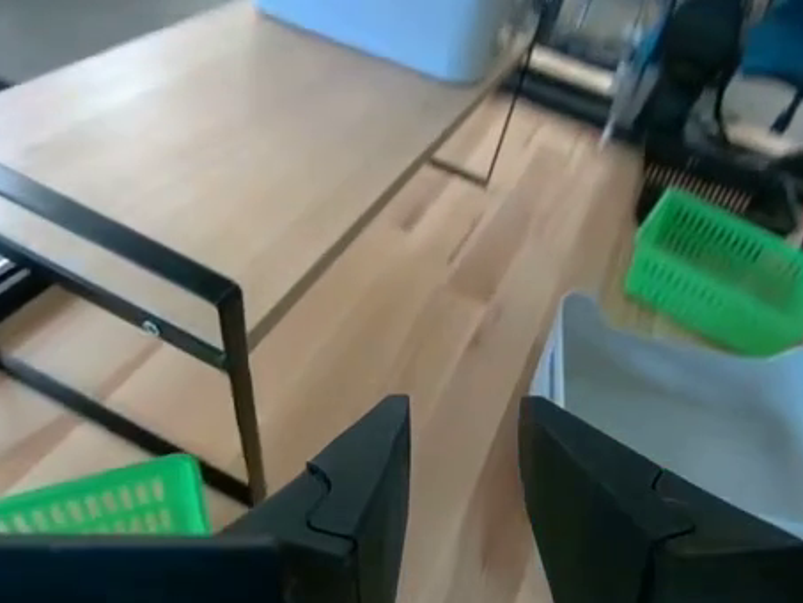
Q1. teleop check: sideways distance from claw to the green basket at (x=743, y=307)?
A1. 244 millimetres right

Q2. Robot, how far forward along the approach axis is the green basket at (x=743, y=307) from your fingertips?
A2. Approx. 335 millimetres

